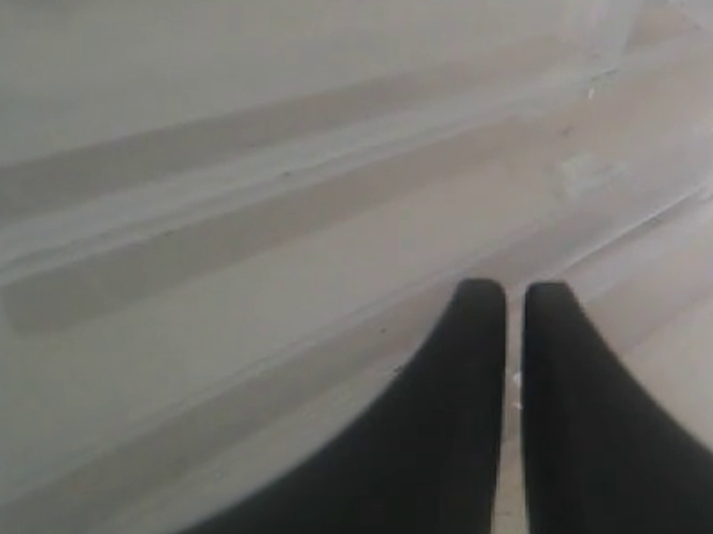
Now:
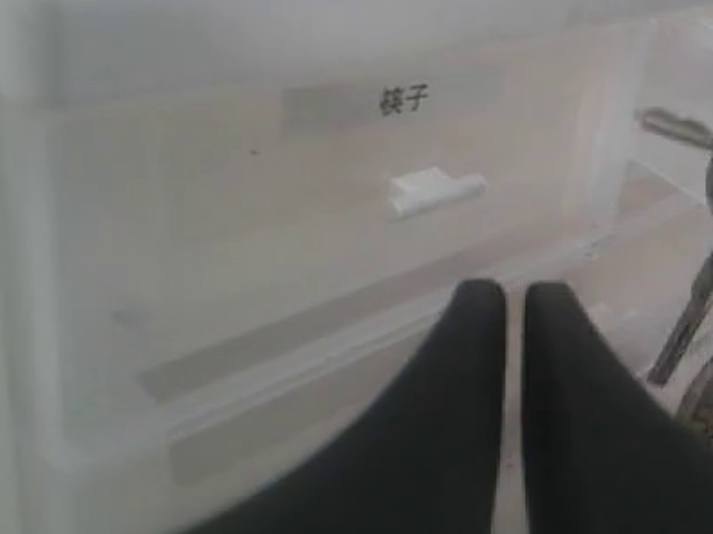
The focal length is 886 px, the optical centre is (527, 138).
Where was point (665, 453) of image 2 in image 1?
on the gripper
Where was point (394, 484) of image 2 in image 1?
on the gripper
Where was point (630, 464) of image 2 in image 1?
on the gripper
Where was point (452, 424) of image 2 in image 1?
on the gripper
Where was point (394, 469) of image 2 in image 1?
on the gripper
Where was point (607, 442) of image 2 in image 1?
on the gripper
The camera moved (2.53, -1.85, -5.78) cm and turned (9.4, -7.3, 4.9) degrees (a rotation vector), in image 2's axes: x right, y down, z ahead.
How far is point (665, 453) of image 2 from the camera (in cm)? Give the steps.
Match in image 1: it moves with the camera, so can't triangulate
Estimated depth ≈ 7.2 cm
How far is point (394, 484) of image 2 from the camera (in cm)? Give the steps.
Match in image 1: it moves with the camera, so can't triangulate
Estimated depth ≈ 6.7 cm
